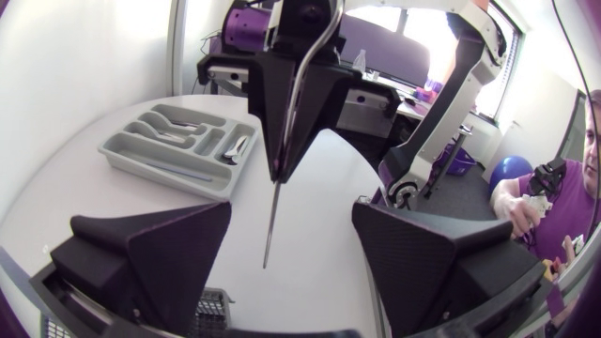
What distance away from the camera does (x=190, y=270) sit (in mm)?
66

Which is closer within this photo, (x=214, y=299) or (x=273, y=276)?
(x=214, y=299)

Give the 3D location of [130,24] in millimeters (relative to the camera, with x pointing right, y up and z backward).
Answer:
(-682, 545, -583)

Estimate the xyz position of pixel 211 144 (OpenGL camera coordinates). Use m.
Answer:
(-0.203, 0.023, -0.514)

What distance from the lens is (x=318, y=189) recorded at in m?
0.478

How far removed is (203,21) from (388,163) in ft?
5.270

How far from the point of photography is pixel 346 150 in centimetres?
64.5

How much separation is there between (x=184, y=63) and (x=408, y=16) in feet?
7.422

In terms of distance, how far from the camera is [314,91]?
0.391 ft

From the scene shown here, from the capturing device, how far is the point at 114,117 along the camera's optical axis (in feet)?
1.833

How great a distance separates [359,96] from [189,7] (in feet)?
4.705

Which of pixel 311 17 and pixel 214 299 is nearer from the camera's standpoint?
pixel 311 17

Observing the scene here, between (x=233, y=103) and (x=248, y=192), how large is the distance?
1.561 feet

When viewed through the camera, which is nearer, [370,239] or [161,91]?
[370,239]

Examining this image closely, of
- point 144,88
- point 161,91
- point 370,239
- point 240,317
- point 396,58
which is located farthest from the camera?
point 396,58

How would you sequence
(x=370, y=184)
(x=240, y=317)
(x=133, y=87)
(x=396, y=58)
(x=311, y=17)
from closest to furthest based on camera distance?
(x=311, y=17) < (x=240, y=317) < (x=370, y=184) < (x=133, y=87) < (x=396, y=58)

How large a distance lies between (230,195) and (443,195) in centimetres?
224.3

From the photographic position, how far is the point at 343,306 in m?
0.258

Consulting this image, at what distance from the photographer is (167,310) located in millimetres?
48

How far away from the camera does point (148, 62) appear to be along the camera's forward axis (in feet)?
2.672

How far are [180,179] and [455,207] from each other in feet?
7.687

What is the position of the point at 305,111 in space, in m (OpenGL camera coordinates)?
(0.008, 0.023, -0.113)

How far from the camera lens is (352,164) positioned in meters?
0.587
